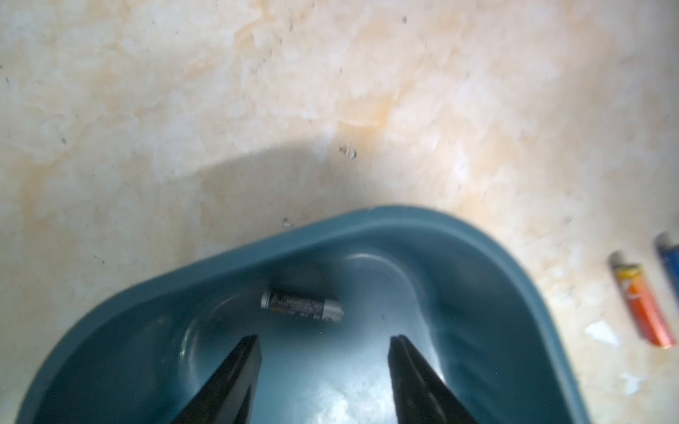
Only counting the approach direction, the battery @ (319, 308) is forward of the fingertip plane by 30 mm.
